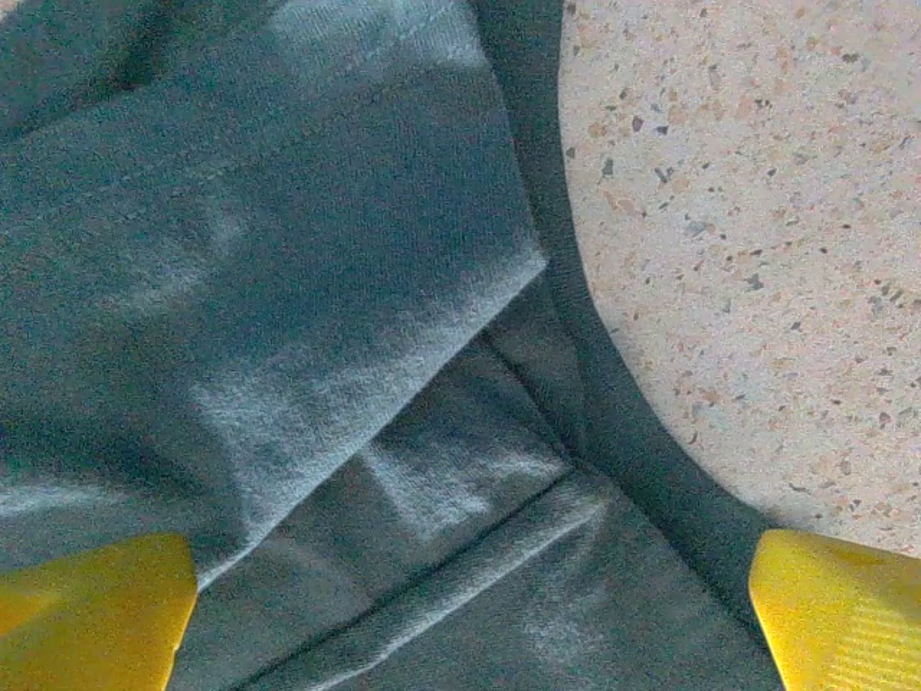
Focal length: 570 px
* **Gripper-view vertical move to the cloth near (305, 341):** up
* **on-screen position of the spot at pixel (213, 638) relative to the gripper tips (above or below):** below
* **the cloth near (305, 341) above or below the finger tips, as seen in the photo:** above
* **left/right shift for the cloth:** 3cm left
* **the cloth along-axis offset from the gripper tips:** 4cm
